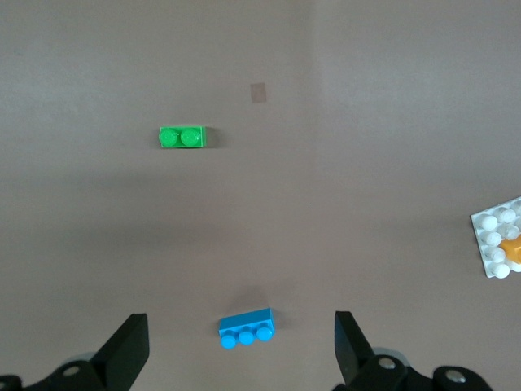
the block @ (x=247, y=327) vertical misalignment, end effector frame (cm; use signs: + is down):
19
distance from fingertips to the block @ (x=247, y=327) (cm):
42
